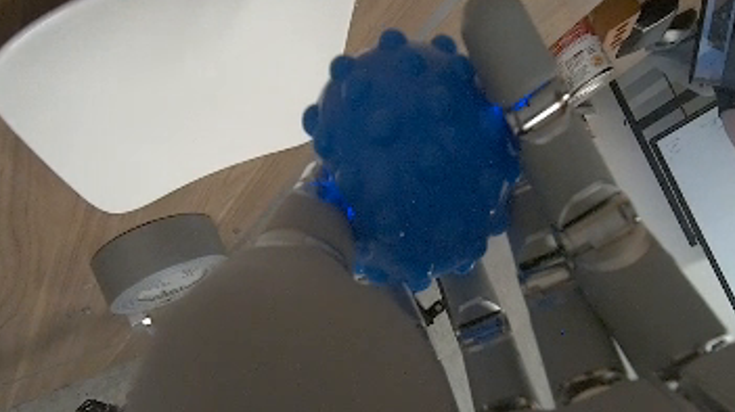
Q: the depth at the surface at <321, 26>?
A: 0.328 m.
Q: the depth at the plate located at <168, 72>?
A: 0.302 m.
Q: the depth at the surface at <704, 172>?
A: 1.769 m.
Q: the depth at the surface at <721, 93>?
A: 1.549 m.
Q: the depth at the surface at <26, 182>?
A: 0.348 m.
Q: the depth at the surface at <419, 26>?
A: 0.427 m.
